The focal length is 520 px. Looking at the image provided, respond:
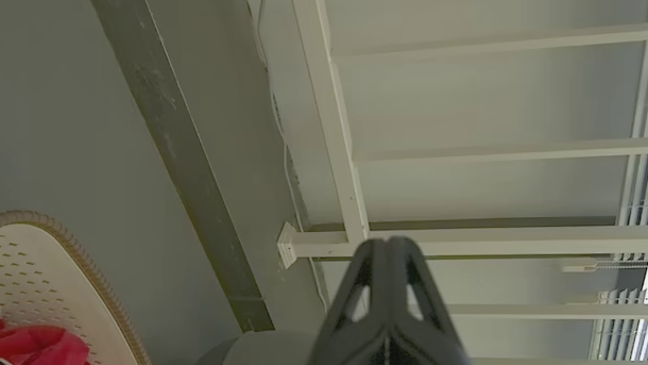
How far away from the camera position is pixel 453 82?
106.7 centimetres

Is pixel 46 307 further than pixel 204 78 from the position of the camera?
No

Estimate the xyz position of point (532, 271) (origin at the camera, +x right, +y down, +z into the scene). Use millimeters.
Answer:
(513, 218, 1219)

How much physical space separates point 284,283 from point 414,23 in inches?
23.07

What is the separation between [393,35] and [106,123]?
1.903 feet

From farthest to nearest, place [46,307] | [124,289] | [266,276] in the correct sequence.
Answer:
[266,276] > [124,289] > [46,307]

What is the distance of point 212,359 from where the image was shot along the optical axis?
778 mm

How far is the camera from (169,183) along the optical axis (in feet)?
2.76

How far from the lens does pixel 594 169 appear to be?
107.9cm

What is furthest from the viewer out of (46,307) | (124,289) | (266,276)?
(266,276)

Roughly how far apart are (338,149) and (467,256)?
0.53 metres

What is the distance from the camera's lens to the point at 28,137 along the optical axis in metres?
0.59

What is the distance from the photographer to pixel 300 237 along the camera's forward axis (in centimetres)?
109.8

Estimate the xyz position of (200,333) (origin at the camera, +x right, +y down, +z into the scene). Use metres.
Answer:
(-0.214, 0.261, 0.892)

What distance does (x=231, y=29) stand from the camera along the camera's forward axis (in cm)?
93.0

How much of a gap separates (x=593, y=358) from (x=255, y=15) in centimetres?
106.6

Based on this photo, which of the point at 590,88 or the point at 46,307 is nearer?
the point at 46,307

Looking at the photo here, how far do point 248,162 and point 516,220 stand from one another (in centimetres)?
64.1

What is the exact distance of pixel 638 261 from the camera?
1.02 metres

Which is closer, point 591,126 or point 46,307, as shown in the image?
point 46,307

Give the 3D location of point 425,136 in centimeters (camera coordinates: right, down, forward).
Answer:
(22.3, -10.1, 113.4)

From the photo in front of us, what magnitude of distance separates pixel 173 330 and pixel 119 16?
46.4cm

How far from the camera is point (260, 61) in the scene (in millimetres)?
1042
